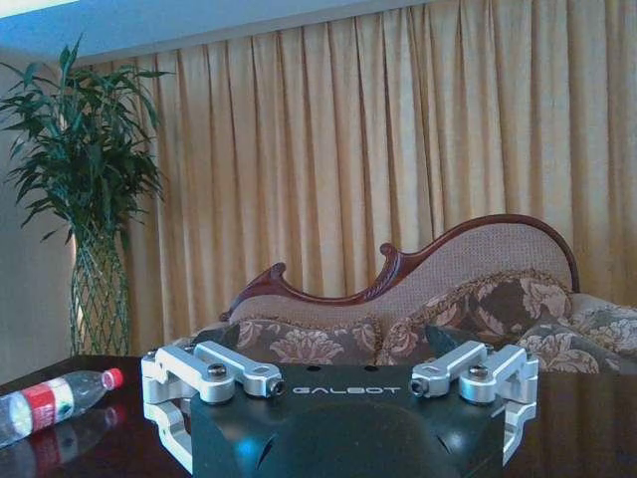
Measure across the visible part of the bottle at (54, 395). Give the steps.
True span ≈ 6.6 cm
Opposite edges: (48, 380), (65, 420)
Span in the image = √((65 − 48)² + (420 − 380)²) = 43 px
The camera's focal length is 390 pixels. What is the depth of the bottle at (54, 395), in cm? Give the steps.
Distance = focal length × true span ÷ span in the image = 390 × 6.6 ÷ 43 = 59.9 cm
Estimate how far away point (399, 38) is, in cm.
231.6
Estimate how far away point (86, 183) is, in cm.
202.7
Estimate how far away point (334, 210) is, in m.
2.472
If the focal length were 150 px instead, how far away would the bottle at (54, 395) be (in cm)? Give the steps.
Distance = focal length × true span ÷ span in the image = 150 × 6.6 ÷ 43 = 23.0 cm
